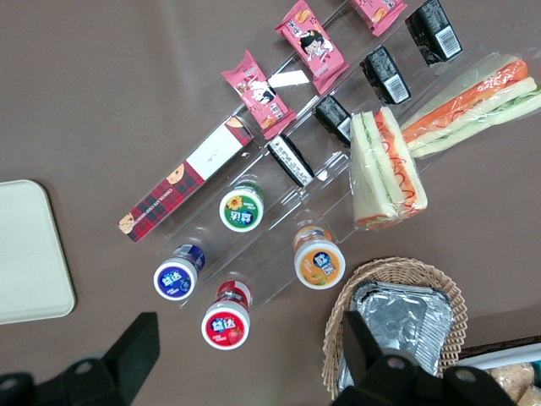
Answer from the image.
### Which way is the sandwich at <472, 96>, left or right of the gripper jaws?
right

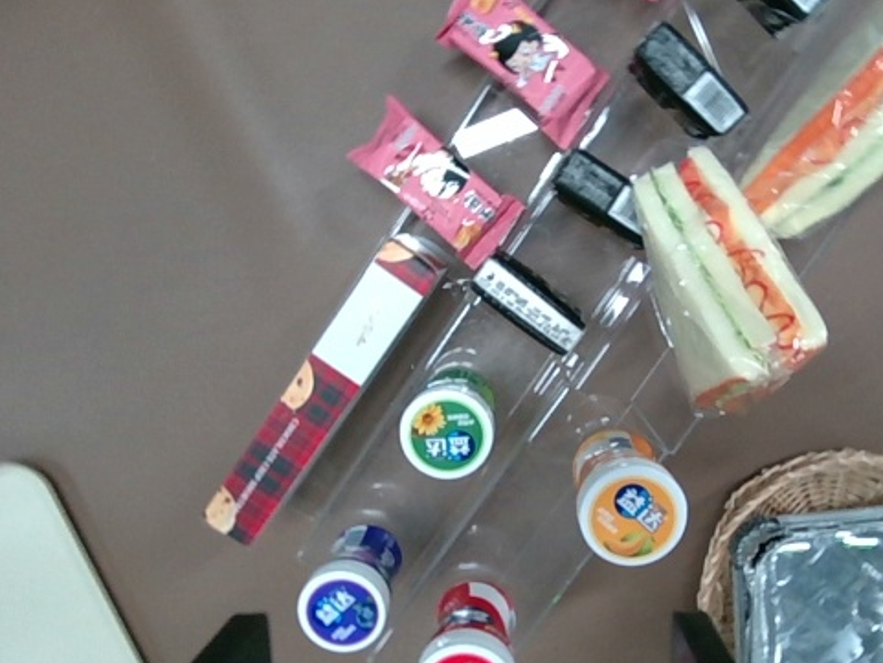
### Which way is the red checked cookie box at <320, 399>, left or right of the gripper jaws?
left

